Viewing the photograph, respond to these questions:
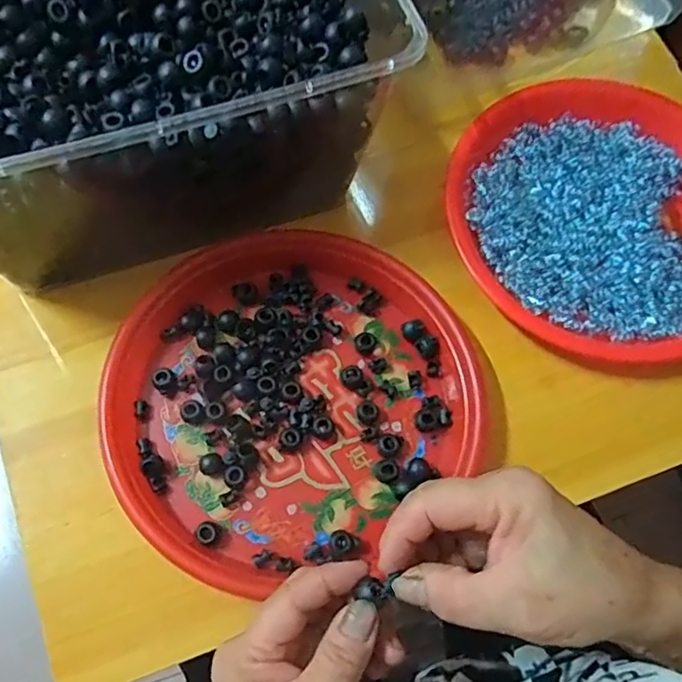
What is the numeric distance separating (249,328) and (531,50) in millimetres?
346

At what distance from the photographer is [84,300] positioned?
42.5 cm

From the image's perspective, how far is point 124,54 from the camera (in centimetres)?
35.2

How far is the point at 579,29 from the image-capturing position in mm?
545

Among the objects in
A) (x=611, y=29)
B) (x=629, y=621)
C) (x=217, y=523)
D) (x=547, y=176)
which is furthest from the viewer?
(x=611, y=29)

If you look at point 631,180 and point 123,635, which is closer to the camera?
point 123,635

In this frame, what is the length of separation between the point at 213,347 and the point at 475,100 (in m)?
0.304

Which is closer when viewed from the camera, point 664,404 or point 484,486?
point 484,486

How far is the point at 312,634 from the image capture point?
0.888 feet

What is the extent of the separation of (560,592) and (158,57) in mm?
333

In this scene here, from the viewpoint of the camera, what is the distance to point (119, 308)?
0.440 meters

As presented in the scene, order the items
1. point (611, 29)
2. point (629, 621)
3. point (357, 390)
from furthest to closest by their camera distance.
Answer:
point (611, 29), point (357, 390), point (629, 621)

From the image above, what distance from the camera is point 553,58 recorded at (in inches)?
21.30

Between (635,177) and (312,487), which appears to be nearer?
(312,487)

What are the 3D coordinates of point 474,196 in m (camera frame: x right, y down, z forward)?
(0.096, -0.103, 0.460)

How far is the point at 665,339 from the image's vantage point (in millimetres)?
422

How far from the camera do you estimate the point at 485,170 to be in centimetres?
47.0

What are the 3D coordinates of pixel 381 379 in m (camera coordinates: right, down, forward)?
(0.026, 0.028, 0.402)

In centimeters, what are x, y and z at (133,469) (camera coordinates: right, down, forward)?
(-12.9, 8.0, 34.8)

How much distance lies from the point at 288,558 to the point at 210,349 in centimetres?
14.9

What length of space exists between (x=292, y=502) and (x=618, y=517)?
0.790 metres

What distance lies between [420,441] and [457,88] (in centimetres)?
30.2

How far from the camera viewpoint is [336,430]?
0.385 meters
